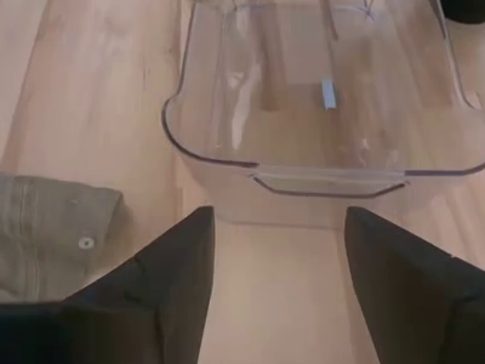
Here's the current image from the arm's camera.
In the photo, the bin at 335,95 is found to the right of the gripper.
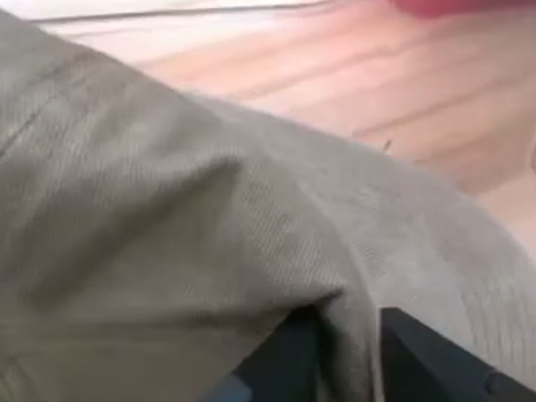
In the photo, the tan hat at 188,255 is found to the left of the gripper.
